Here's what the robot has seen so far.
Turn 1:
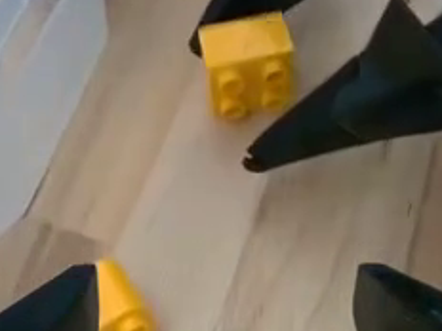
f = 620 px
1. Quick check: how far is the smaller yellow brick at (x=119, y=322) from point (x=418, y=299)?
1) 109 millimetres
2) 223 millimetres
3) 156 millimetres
1
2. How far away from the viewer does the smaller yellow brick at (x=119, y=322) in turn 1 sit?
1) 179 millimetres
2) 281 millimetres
1
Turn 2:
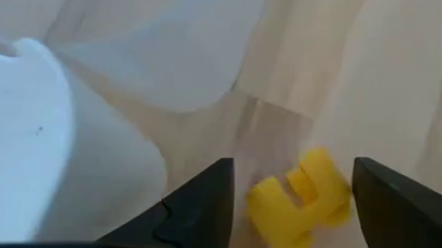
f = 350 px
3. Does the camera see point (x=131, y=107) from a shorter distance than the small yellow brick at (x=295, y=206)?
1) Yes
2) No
2
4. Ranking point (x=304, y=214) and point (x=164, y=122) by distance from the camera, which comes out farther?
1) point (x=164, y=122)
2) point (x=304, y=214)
1
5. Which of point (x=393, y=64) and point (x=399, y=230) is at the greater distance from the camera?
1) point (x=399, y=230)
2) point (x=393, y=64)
2
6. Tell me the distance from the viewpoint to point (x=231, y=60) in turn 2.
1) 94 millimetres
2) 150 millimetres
2
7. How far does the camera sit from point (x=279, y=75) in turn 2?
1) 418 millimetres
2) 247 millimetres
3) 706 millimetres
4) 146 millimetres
4
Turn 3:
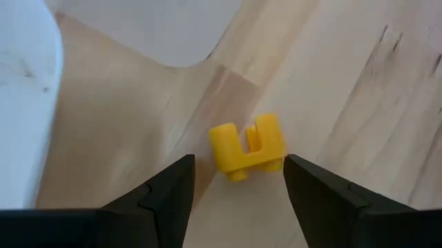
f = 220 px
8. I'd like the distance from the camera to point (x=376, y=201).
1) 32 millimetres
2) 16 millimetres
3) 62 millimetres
3
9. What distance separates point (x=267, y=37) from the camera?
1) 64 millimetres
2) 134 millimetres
2
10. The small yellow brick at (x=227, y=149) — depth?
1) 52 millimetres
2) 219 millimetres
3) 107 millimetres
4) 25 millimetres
3
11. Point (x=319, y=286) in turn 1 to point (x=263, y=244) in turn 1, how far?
24 millimetres.
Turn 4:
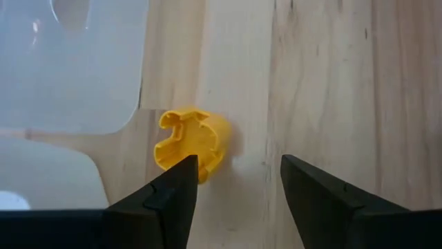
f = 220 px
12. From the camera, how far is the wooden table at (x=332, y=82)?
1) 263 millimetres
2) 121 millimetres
2
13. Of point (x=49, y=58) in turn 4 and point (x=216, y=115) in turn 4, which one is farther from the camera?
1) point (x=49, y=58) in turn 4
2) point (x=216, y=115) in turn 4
1
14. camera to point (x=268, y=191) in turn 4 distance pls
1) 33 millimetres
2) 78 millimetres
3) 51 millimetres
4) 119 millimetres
4
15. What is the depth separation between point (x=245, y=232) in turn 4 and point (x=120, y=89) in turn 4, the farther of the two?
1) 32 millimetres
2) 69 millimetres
1
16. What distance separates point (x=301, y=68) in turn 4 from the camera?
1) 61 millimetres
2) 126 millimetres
2
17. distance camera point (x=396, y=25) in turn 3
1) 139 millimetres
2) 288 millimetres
1
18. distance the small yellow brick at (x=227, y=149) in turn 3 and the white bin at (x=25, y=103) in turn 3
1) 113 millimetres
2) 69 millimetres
1
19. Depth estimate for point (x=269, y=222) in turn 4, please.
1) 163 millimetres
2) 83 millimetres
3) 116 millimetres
3
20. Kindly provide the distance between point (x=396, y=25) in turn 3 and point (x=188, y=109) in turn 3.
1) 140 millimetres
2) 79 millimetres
1
